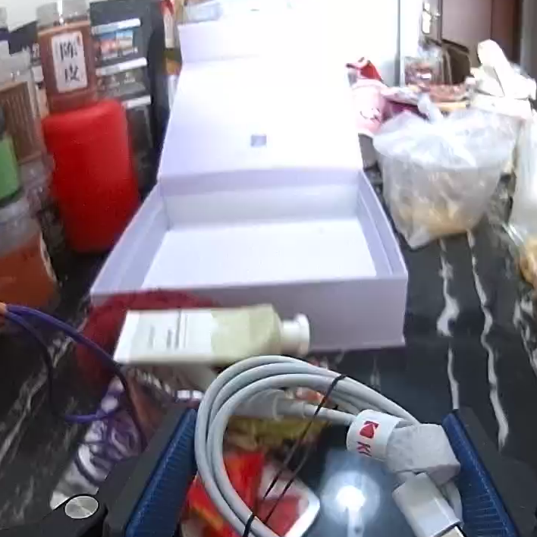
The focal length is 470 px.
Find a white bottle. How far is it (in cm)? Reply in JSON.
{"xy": [157, 334], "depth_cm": 23.4}
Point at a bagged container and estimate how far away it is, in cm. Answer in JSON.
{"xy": [444, 167], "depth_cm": 41.6}
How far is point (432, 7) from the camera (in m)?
3.34
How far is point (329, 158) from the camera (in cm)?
48.6
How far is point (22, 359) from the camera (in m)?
0.32
